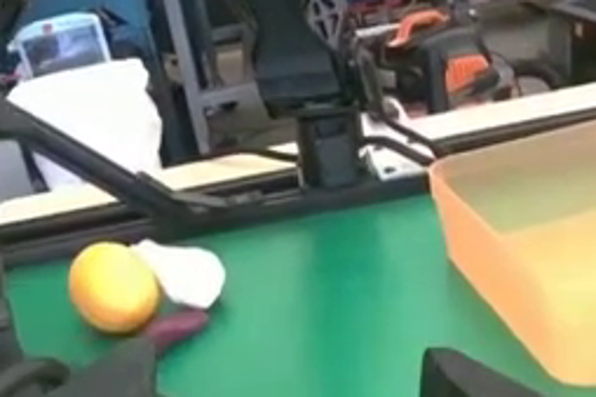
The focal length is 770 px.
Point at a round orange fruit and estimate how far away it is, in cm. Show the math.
Pixel: (113, 283)
Edges: (78, 254), (146, 322)
Size in the image = sqrt((146 - 78)**2 + (322 - 254)**2) = 96 px
Actual size ~ 7.0 cm
Depth = focal length * actual size / size in the image = 770 * 7.0 / 96 = 56.1 cm
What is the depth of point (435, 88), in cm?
244.7
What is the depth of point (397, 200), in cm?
64.6
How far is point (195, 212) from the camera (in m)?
0.67
